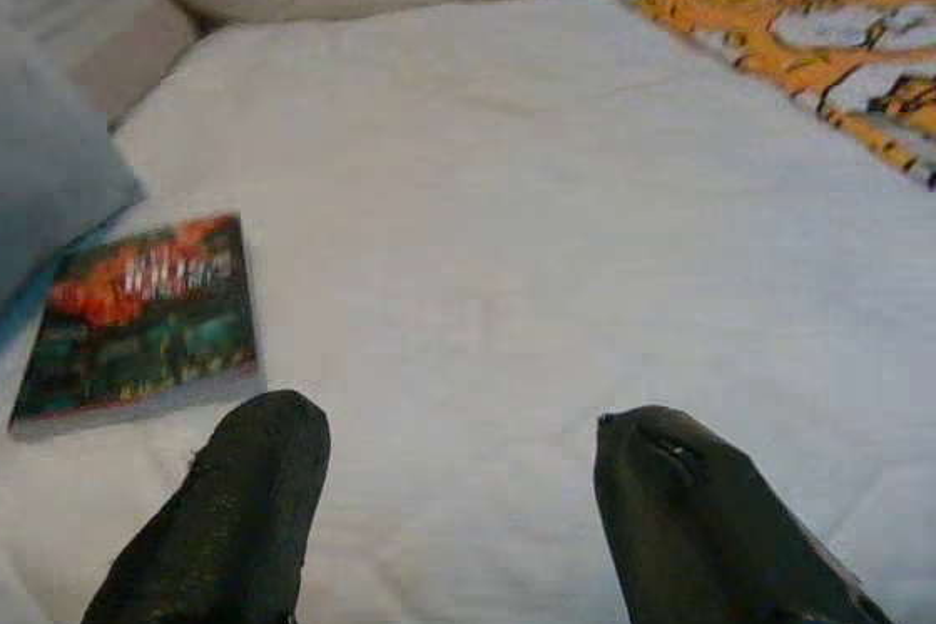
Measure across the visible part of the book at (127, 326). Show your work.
True size ≈ 14.1 cm
Edges: (31, 349), (249, 298)
Apparent size = √((249 − 31)² + (349 − 298)²) = 224 px
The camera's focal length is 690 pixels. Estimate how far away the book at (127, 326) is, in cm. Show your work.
Distance from the camera = focal length × true size ÷ apparent size = 690 × 14.1 ÷ 224 = 43.4 cm
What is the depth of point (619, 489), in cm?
9.3
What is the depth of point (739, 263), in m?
0.473
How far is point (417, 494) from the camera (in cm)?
35.0
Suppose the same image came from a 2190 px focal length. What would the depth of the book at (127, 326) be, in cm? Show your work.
Distance from the camera = focal length × true size ÷ apparent size = 2190 × 14.1 ÷ 224 = 137.9 cm
